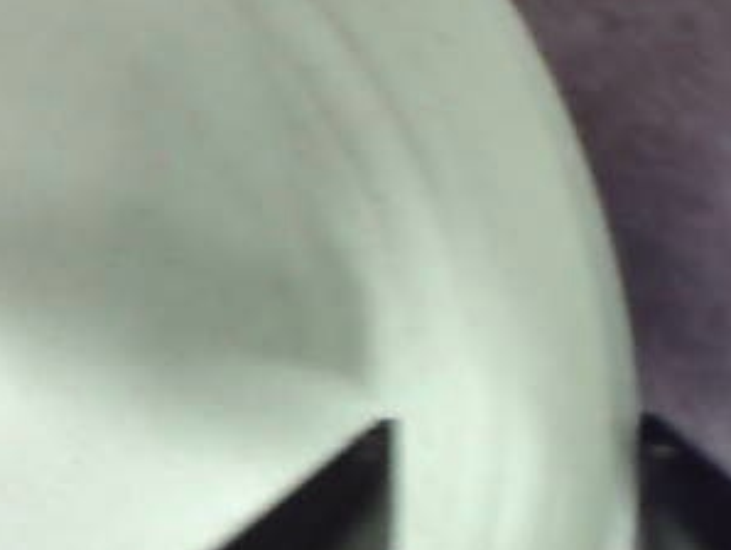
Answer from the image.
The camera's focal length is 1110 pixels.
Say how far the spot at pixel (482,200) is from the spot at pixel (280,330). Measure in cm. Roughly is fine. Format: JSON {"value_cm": 4}
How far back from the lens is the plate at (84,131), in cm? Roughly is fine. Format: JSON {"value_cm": 15}
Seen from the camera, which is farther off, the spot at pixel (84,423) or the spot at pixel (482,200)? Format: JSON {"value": "spot at pixel (84,423)"}
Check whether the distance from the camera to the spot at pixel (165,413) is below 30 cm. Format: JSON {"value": true}
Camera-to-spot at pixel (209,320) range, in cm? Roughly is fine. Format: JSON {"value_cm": 16}
